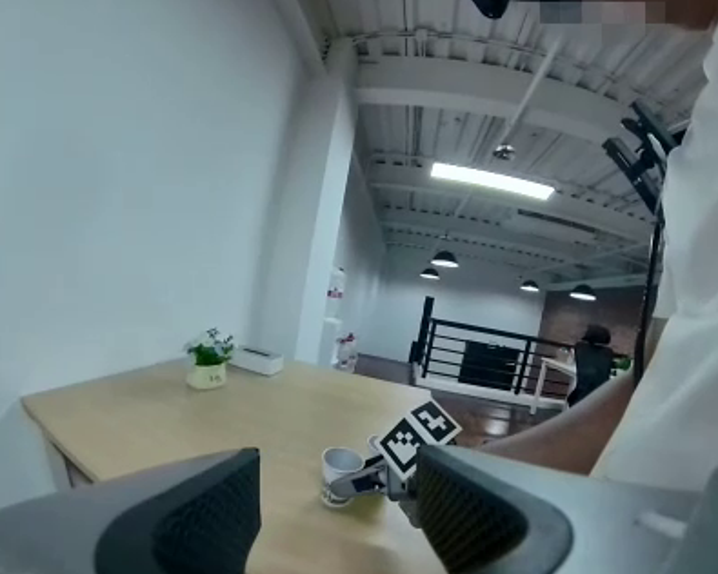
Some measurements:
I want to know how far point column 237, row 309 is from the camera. Roughly 1.31 m
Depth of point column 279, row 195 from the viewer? Roughly 1.58 m
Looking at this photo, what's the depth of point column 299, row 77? Roughly 1.54 m
